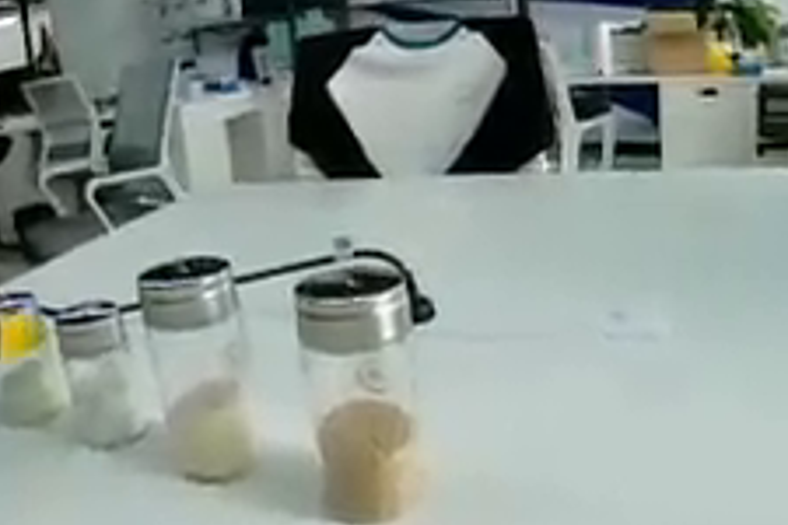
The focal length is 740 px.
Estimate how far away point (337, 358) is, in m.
0.33
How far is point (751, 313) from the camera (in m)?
0.53
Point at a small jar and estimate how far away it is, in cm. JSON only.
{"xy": [194, 316], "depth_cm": 37.9}
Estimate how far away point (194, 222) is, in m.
1.06
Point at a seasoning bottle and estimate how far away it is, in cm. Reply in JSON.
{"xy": [92, 341], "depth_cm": 43.2}
